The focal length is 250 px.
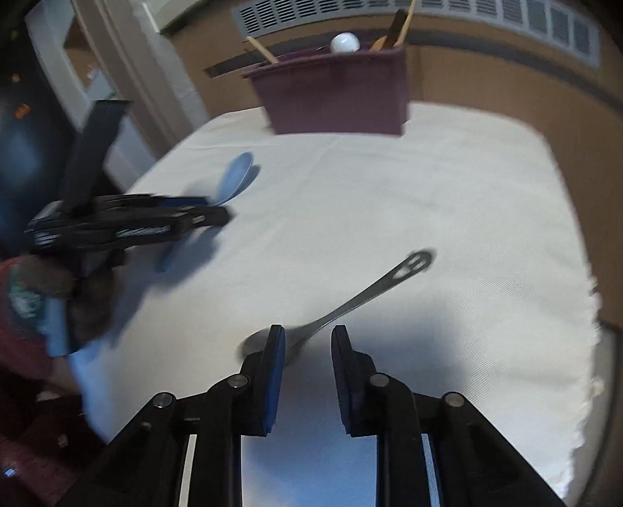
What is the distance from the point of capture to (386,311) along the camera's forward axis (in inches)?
5.41

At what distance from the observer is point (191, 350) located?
153 millimetres

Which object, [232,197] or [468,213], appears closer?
[468,213]

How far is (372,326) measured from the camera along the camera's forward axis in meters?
0.13

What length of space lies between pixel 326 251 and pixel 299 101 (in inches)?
7.82

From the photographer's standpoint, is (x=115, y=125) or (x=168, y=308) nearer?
(x=115, y=125)

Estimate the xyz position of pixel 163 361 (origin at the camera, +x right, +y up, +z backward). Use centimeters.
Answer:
(-11.1, -7.9, -15.2)

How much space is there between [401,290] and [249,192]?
0.18 metres

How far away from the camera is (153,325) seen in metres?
0.18

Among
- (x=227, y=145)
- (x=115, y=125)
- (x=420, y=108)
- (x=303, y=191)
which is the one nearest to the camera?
(x=115, y=125)

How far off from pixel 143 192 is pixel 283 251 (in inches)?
13.37

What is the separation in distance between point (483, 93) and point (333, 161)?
0.26m

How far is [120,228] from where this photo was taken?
12.5 cm

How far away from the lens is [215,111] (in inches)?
20.43

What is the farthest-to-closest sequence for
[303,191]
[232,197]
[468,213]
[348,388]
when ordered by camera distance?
[232,197] → [303,191] → [468,213] → [348,388]

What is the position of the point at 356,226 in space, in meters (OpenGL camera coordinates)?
(0.033, 0.020, -0.183)

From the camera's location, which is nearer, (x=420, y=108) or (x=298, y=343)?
(x=298, y=343)

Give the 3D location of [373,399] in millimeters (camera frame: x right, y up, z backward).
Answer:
(21, -47, -70)

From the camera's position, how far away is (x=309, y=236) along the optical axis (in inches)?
7.44

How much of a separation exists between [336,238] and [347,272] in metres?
0.03

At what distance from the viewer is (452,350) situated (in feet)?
0.37

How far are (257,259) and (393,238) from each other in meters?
0.10

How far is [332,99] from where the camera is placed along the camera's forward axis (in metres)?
0.24
